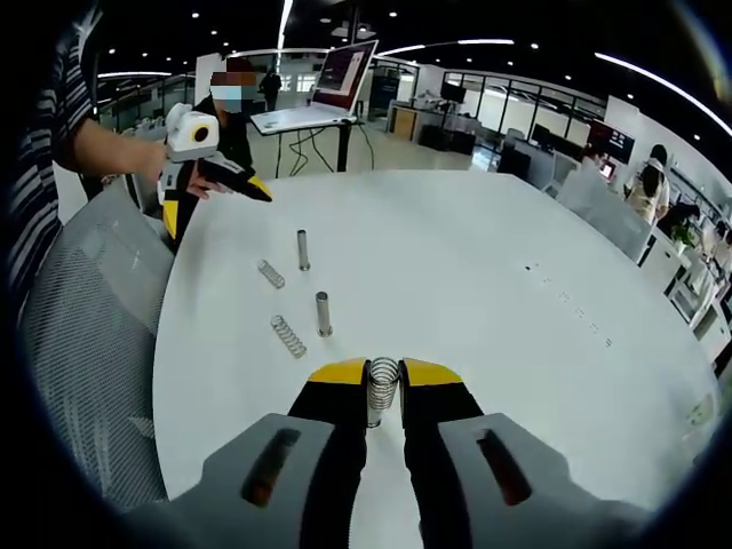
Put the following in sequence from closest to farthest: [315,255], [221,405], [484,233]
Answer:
1. [221,405]
2. [315,255]
3. [484,233]

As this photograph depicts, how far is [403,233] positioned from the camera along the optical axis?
0.459 m

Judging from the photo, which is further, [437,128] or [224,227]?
[437,128]

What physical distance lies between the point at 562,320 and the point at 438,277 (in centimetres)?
23.4

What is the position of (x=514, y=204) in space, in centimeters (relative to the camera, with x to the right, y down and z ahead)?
(47.6, -20.6, 72.7)

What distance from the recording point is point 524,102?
3754mm

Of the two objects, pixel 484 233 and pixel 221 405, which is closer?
pixel 221 405

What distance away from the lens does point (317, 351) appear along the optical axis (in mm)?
237

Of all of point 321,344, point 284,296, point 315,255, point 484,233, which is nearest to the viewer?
point 321,344

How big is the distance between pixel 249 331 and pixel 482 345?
27.5cm

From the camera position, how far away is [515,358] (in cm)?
25.1

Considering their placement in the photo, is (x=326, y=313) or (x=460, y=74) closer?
(x=326, y=313)

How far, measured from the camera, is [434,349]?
257 millimetres

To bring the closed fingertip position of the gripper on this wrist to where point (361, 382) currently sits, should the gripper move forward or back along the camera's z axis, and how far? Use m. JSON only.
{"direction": "back", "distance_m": 0.037}

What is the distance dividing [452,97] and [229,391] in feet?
17.471

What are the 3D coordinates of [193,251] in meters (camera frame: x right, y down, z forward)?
(-0.319, -0.022, 0.336)

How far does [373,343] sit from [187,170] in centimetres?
34.0

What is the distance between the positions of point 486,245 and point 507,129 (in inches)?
214.64

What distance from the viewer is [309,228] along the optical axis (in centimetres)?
43.2

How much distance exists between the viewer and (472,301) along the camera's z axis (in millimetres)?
331

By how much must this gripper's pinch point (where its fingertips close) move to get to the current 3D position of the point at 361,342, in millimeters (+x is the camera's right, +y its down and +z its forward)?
(-20, 24, 129)

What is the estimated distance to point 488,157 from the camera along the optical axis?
437.3cm

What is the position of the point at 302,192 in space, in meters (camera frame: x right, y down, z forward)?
(-0.181, -0.174, 0.558)

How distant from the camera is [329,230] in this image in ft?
1.423

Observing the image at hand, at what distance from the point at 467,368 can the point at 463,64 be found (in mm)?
6682

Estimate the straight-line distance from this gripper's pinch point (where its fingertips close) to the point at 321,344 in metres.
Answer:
0.137

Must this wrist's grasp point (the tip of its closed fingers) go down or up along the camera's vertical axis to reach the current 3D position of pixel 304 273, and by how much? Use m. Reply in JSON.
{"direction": "up", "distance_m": 0.047}
